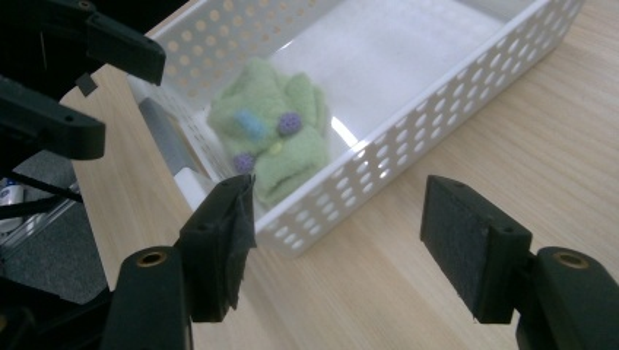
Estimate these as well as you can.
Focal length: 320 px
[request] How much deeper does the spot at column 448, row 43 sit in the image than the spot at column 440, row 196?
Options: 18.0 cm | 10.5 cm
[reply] 18.0 cm
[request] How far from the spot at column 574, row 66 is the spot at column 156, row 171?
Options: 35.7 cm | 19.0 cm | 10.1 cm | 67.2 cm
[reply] 35.7 cm
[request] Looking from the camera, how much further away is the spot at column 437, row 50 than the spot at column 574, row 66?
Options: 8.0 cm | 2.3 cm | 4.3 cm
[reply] 4.3 cm
